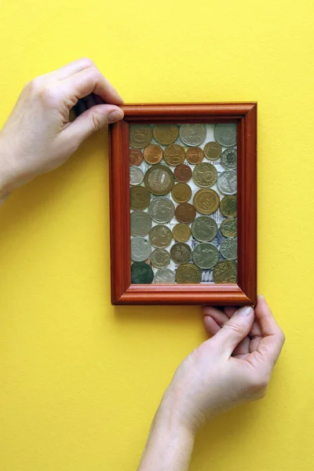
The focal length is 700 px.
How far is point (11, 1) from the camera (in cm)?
63.8
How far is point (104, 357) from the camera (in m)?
0.646
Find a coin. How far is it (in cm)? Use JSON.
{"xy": [158, 180], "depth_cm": 62.0}
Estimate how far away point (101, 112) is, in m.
0.609
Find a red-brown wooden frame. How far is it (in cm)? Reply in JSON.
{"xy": [244, 206], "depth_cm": 61.2}
